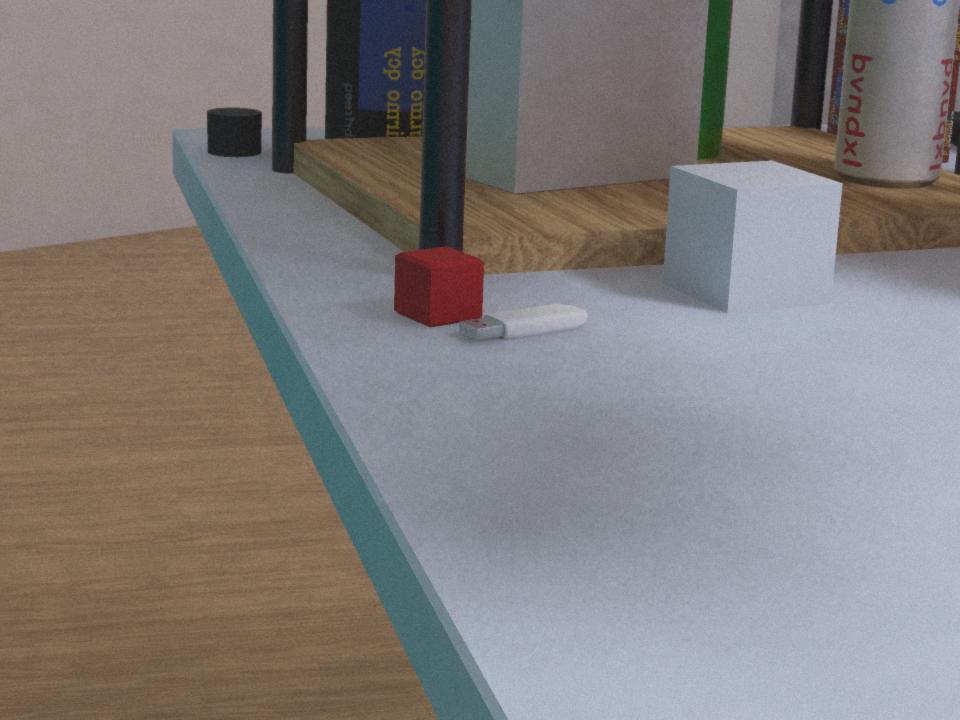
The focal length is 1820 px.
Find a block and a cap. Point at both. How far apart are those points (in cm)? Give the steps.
Block: at (438, 286), depth ≈ 68.7 cm
Cap: at (234, 132), depth ≈ 100.3 cm
Offset in the image plane ≈ 15.4 cm
Depth offset = 100.3 − 68.7 = 31.6 cm
Straight-line distance = √(offset in the image plane² + depth offset²) = √(15.4² + 31.6²) = 35.2 cm
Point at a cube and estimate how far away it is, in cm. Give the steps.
Pixel: (751, 235)
Opposite edges: (666, 231), (836, 243)
Size in the image = √((836 − 666)² + (243 − 231)²) = 170 px
Actual size ≈ 7.0 cm
Distance = focal length × actual size / size in the image = 1820 × 7.0 / 170 = 74.9 cm
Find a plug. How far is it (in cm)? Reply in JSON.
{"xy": [524, 322], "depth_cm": 68.1}
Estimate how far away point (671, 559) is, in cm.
48.5
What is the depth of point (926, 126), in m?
0.897
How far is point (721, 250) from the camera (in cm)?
72.8
